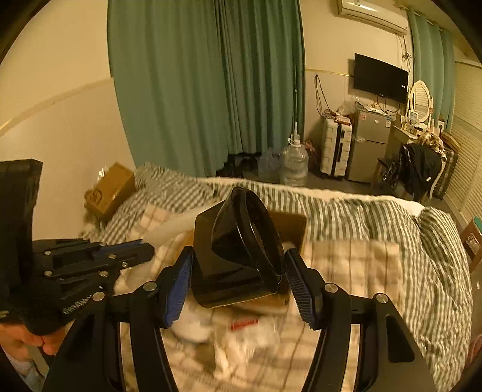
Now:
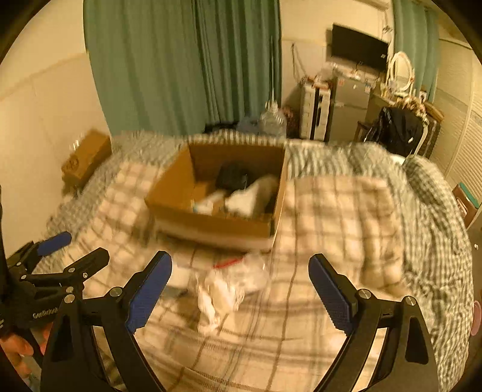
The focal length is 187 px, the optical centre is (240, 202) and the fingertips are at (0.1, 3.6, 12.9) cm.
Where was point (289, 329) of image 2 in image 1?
[290, 379]
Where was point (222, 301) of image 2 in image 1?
[235, 357]
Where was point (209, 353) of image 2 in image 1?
out of view
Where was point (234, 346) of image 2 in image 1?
[243, 390]
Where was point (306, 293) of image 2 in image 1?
[308, 352]
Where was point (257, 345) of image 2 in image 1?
[262, 391]
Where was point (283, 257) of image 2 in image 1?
[293, 319]
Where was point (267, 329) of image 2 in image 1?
[272, 378]
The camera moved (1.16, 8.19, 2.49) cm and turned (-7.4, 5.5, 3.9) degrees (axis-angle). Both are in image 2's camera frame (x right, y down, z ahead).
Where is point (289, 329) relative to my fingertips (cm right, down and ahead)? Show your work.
Same point in image 1: (290, 379)
Lens distortion: too large to triangulate
Depth ~ 20.2 cm
Right of the camera ~ 6.6 cm
Down from the camera ~ 17.0 cm
From the fingertips = (right, down, depth) - fingertips = (6.6, 17.0, 20.2) - (0.1, 3.6, 12.9) = (6.5, 13.4, 7.3) cm
Is that point where the fingertips would close? no
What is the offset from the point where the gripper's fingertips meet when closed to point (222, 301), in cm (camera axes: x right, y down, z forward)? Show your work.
Same point in image 1: (235, 357)
Lens distortion: too large to triangulate
Depth ~ 22.7 cm
Right of the camera ~ -2.4 cm
Down from the camera ~ 13.4 cm
From the fingertips = (right, down, depth) - fingertips = (-2.4, 13.4, 22.7) - (0.1, 3.6, 12.9) = (-2.5, 9.8, 9.8) cm
Is that point where the fingertips would close? no
